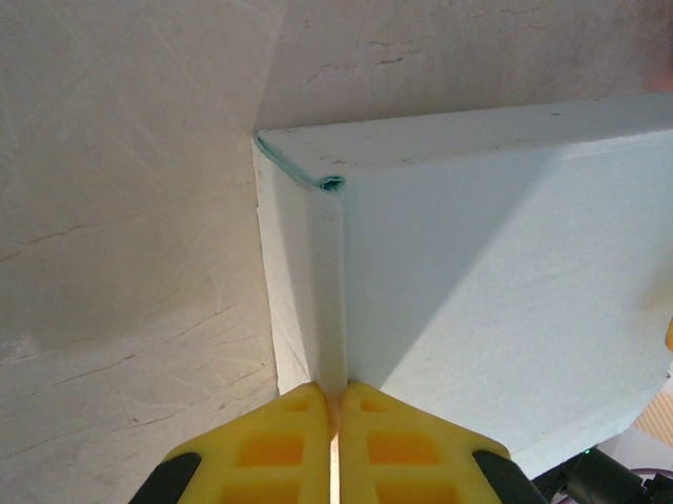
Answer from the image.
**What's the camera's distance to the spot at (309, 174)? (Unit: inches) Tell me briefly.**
The range from the camera to the spot at (309, 174) is 3 inches.

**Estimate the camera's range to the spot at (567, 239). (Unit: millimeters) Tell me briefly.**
In this image, the depth of the spot at (567, 239) is roughly 114 millimeters.

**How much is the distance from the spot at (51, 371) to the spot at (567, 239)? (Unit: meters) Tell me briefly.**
From the spot at (51, 371) to the spot at (567, 239) it is 0.13 meters.

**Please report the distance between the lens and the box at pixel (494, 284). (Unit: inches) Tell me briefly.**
The range from the camera to the box at pixel (494, 284) is 4 inches.

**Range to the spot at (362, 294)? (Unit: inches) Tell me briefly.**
The spot at (362, 294) has a depth from the camera of 3 inches.

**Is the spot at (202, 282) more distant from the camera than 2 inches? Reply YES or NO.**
YES

